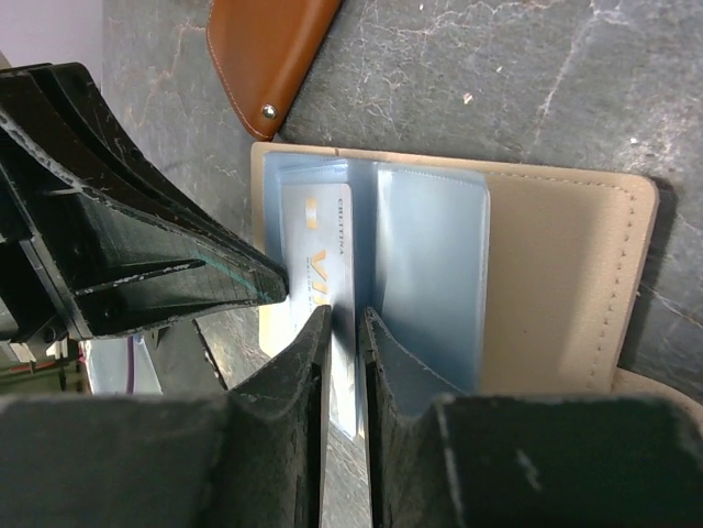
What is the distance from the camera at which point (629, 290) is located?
87 mm

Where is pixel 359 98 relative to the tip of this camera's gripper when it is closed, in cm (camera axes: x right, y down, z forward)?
(0.6, -7.6, 0.2)

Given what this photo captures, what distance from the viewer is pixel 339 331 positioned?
0.149 metres

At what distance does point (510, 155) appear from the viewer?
0.355ft

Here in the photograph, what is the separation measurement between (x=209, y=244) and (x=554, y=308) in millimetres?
124

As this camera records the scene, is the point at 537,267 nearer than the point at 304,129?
Yes

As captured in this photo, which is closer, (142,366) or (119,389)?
(142,366)

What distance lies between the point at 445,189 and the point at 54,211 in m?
0.138

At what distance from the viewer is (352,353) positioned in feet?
0.476

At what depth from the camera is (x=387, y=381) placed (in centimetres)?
8.4

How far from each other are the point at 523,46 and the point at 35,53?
2.085ft

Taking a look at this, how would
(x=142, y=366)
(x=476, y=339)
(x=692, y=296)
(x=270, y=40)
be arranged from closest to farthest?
1. (x=692, y=296)
2. (x=476, y=339)
3. (x=270, y=40)
4. (x=142, y=366)

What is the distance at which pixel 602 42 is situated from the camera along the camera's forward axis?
9.0 centimetres

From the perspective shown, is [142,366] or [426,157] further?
[142,366]

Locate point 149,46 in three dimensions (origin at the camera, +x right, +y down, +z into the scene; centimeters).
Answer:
(-16.1, -17.6, 34.3)

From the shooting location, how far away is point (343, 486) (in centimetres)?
18.1

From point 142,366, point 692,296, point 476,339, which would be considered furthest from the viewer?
point 142,366

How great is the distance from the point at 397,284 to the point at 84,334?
0.129 m

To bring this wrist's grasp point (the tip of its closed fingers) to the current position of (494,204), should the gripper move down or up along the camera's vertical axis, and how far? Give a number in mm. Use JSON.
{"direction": "up", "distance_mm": 33}

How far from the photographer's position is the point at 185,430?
3.2cm

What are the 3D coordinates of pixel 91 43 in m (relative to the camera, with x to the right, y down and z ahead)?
(-0.326, -0.280, 0.537)

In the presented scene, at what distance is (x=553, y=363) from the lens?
0.323ft

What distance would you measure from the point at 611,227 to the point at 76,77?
185mm

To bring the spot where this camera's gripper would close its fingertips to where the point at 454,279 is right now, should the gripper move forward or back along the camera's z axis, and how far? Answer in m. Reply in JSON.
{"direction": "back", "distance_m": 0.040}

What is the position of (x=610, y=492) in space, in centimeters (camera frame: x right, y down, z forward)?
(1.8, 1.6, 3.0)

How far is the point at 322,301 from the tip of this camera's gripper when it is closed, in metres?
0.012

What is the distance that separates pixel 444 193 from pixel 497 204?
1.3 centimetres
